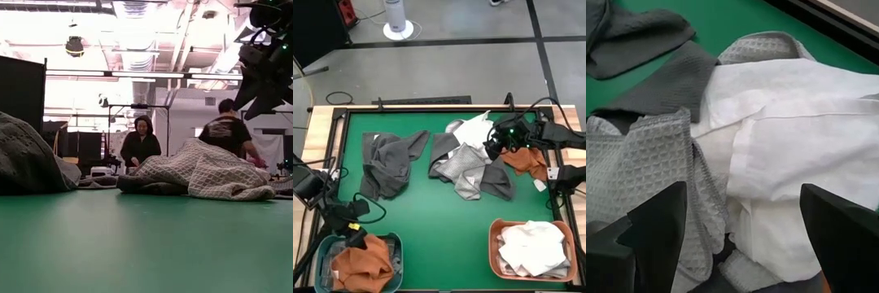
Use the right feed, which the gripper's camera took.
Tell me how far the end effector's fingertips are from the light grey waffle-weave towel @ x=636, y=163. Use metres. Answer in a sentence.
The straight-line distance between the gripper tips and the light grey waffle-weave towel @ x=636, y=163 is 0.114 metres.

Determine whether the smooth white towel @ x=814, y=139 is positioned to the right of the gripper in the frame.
Yes.

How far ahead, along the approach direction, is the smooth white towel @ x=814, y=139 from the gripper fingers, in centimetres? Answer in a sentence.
Moving straight along its axis, the tool tip reaches the level of the smooth white towel @ x=814, y=139 after 8.8 centimetres.

